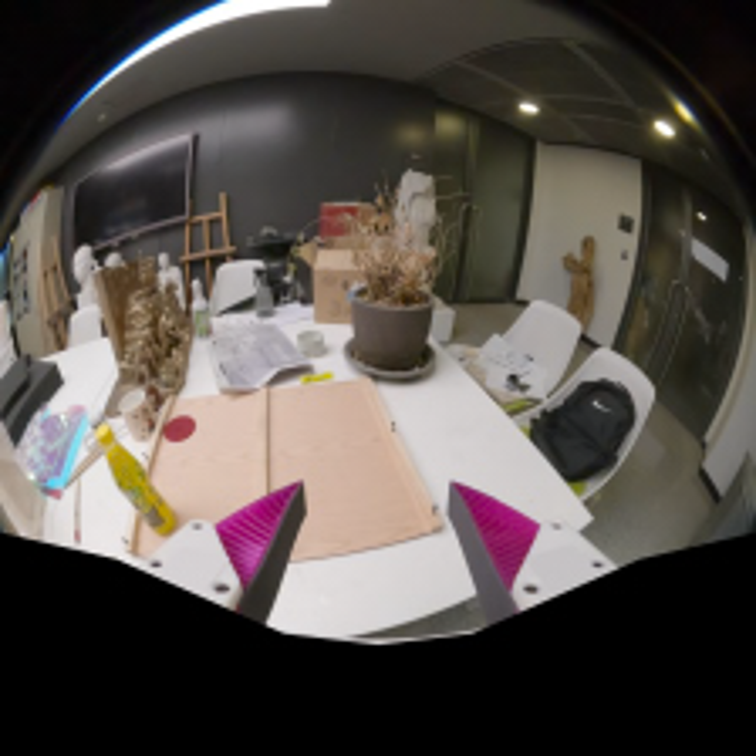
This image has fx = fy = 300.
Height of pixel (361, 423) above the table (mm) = 0
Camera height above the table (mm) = 456
